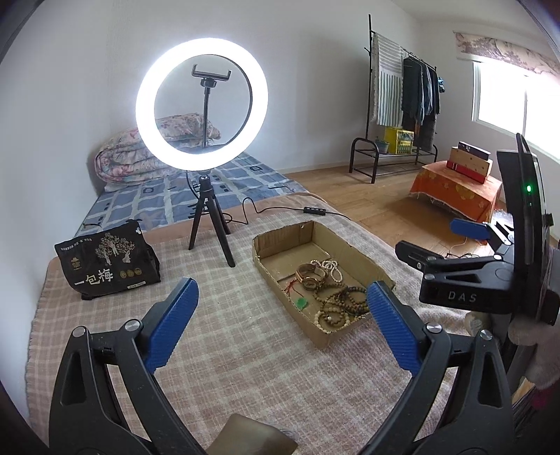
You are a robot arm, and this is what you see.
| the spot at pixel column 400, row 166 depth (from camera) | 238 cm. |
| the spot at pixel column 303, row 44 minus the spot at pixel column 228, row 370 depth | 120 cm. |
| the spot at pixel column 273, row 104 camera distance | 165 cm. |
| the spot at pixel column 319, row 37 observed depth | 146 cm. |
| camera depth of the spot at pixel column 204, row 242 | 54 cm. |
| measured depth of the spot at pixel column 106, row 240 | 32 cm. |
